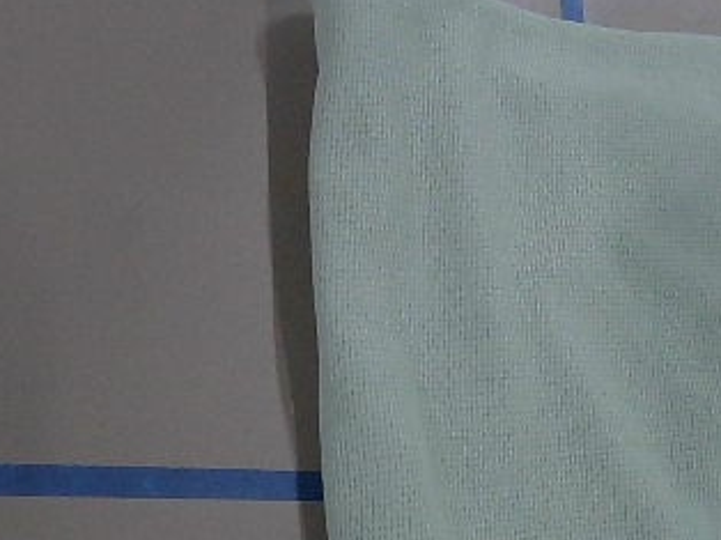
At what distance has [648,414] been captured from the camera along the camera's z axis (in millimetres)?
391

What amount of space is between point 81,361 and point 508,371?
0.485 feet

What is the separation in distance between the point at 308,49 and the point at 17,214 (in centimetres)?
12.5

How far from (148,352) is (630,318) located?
180 millimetres

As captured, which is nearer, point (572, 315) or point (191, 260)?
point (191, 260)

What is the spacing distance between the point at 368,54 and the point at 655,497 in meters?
0.197

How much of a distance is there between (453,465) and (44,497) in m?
0.134

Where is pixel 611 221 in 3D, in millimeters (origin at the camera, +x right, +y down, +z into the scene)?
(98, -19, 416)

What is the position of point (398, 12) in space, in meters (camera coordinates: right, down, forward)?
(0.015, -0.100, 0.420)

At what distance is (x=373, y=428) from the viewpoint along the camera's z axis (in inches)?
14.18

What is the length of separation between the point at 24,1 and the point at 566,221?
0.213 meters

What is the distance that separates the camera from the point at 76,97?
0.381m

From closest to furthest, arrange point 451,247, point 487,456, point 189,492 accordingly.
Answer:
point 189,492 → point 487,456 → point 451,247

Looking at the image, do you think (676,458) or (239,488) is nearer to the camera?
(239,488)

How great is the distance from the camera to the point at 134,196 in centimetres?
37.4

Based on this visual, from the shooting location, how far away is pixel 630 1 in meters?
0.458

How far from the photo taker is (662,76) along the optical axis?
0.446 m

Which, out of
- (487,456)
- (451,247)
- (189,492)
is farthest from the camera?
(451,247)

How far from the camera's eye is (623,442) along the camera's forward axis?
38.5 centimetres

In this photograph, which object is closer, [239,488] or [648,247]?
[239,488]

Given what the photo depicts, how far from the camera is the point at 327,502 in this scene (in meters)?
0.350

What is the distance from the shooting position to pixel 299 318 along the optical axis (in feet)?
1.228

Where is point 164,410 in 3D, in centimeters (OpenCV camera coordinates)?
(-6.4, 4.6, 35.2)
